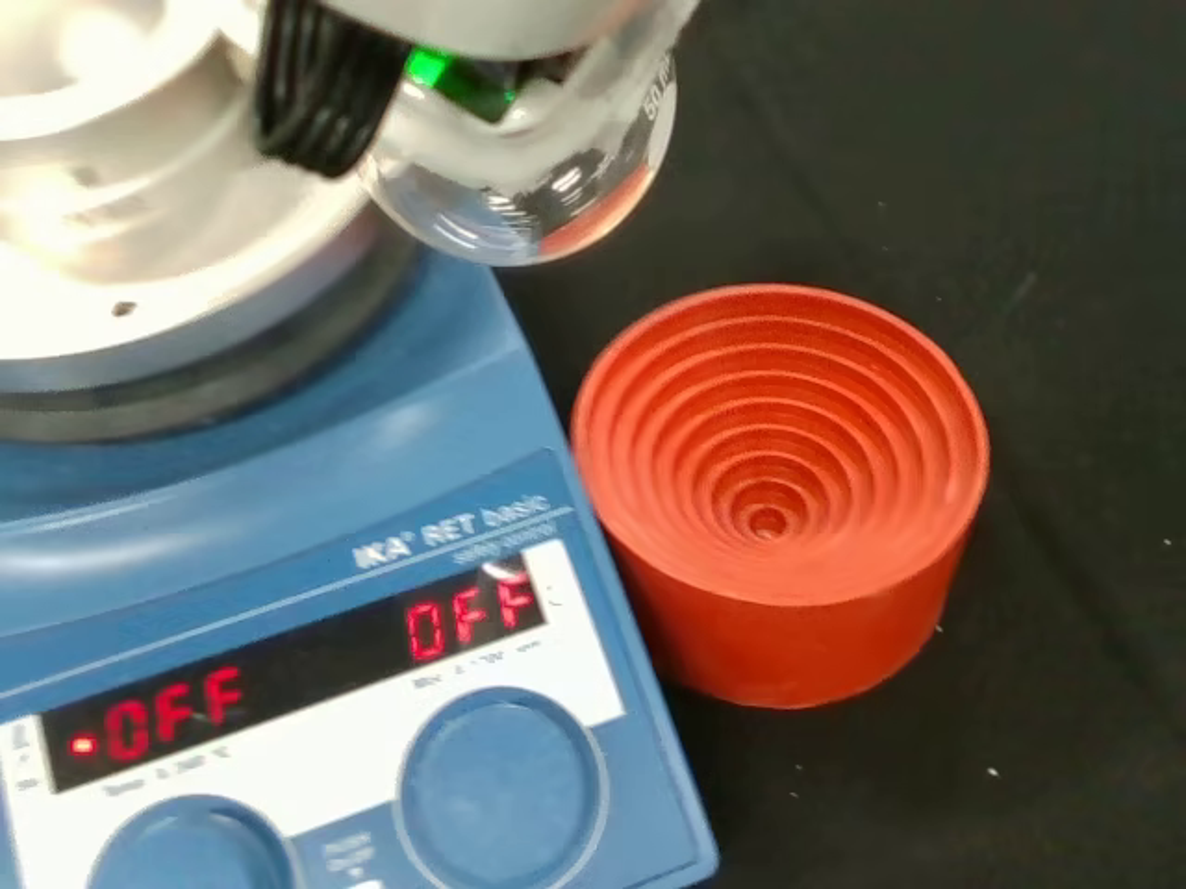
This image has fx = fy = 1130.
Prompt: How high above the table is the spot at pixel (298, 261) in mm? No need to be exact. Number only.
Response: 90

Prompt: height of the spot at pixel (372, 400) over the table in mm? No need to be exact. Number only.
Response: 61

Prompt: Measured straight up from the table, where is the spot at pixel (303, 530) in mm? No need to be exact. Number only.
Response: 56

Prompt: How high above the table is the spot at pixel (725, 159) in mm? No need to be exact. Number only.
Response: 0

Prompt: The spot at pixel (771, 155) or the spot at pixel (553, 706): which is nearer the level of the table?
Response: spot at pixel (771, 155)

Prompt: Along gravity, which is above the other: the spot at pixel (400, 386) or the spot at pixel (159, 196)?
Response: spot at pixel (159, 196)

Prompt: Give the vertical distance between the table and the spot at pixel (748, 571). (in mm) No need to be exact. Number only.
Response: 37

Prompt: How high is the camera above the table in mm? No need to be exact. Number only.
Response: 256

